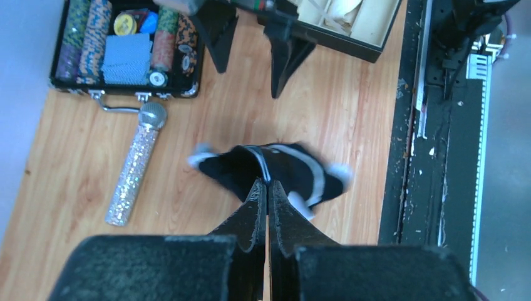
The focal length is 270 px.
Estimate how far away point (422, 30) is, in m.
0.53
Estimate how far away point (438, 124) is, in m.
0.50
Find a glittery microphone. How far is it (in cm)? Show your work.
Pixel: (151, 114)
Endpoints: (117, 225), (156, 103)
Span in the image = sqrt((156 - 117)**2 + (225 - 103)**2) = 128 px
Real span ~ 23.0 cm
Distance from the camera = focal length * real span / span in the image = 270 * 23.0 / 128 = 48.5 cm
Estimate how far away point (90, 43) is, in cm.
52.5
